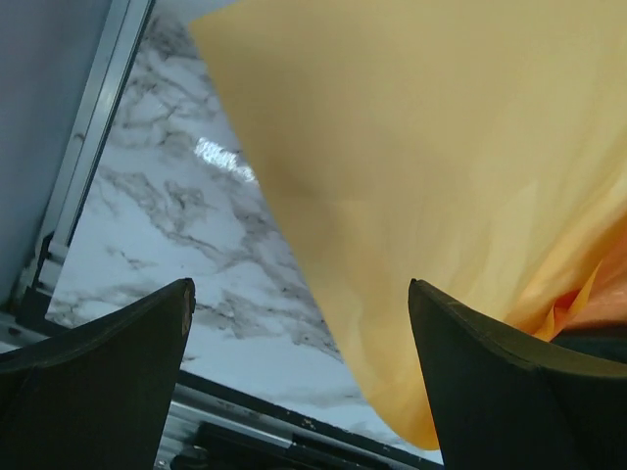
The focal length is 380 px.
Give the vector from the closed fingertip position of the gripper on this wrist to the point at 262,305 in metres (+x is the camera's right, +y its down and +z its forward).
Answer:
(-0.035, 0.031, 0.143)

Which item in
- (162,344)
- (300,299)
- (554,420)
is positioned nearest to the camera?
(554,420)

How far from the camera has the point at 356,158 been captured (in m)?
0.241

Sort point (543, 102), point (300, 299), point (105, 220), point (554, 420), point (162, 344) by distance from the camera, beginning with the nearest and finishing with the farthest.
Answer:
point (554, 420) < point (162, 344) < point (543, 102) < point (105, 220) < point (300, 299)

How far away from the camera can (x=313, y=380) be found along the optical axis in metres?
0.329

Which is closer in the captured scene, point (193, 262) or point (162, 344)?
point (162, 344)

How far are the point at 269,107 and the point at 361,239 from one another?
103mm

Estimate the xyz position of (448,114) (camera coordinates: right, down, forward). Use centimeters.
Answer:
(8.1, -7.7, 23.5)

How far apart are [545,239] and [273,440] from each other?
29.6 cm

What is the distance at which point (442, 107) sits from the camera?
233 mm

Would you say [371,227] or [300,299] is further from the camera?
[300,299]

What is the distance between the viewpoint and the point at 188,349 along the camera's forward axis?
309 mm

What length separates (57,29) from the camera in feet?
0.603

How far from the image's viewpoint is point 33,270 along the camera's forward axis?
28.5 centimetres

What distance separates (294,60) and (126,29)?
0.311ft

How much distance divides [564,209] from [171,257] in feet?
0.914

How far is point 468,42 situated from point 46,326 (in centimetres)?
36.4

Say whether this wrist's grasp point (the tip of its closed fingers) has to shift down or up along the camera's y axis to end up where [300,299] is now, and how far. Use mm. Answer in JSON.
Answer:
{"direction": "down", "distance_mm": 26}

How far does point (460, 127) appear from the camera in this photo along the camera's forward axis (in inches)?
9.40

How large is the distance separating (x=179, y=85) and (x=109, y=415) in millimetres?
189

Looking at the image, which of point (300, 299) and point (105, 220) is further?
point (300, 299)

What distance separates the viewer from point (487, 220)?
26.5 centimetres

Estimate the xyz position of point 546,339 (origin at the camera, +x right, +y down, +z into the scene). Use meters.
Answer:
(0.180, 0.078, 0.297)

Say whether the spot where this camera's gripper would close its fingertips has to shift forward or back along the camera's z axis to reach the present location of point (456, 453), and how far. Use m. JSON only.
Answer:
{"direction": "back", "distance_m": 0.048}

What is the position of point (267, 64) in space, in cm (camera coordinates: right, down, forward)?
(-2.7, -9.9, 21.4)

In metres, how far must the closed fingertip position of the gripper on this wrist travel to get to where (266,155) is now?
0.117

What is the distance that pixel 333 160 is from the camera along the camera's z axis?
0.240 meters
